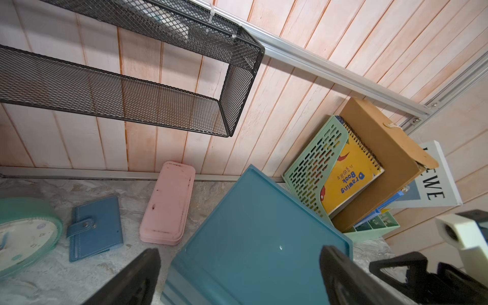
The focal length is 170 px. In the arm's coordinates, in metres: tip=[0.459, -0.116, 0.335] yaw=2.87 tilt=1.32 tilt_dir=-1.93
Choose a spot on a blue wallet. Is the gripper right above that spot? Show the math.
Blue wallet: pixel (94, 233)
Going straight down, the gripper lands at: (202, 295)
Gap right in the picture: about -0.186 m
Gap up in the picture: about 0.114 m
Picture right, in the arm's axes = (cos(yaw), sin(yaw)) = (cos(2.87), sin(2.87)) = (-0.963, 0.268)
Picture up, in the arm's axes = (-sin(yaw), cos(yaw)) = (-0.268, -0.963)
Move = gap right * picture right + gap up * picture up = -0.186 * (-0.963, 0.268) + 0.114 * (-0.268, -0.963) = (0.149, -0.160) m
Target = tip + move = (0.459, -0.116) + (0.149, -0.160) = (0.608, -0.276) m
Distance to move = sqrt(0.149^2 + (-0.160)^2) = 0.219 m
Lined up (within 0.02 m)? 0.219 >= 0.02, so no
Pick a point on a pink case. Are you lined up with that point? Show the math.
Pink case: pixel (161, 229)
Going straight down, the gripper lands at: (202, 295)
Gap right in the picture: about -0.070 m
Gap up in the picture: about 0.136 m
Picture right, in the arm's axes = (cos(yaw), sin(yaw)) = (cos(2.87), sin(2.87)) = (-0.963, 0.268)
Picture up, in the arm's axes = (-sin(yaw), cos(yaw)) = (-0.268, -0.963)
Move = gap right * picture right + gap up * picture up = -0.070 * (-0.963, 0.268) + 0.136 * (-0.268, -0.963) = (0.031, -0.150) m
Target = tip + move = (0.459, -0.116) + (0.031, -0.150) = (0.490, -0.266) m
Distance to move = sqrt(0.031^2 + (-0.150)^2) = 0.153 m
Lined up (within 0.02 m)? 0.153 >= 0.02, so no
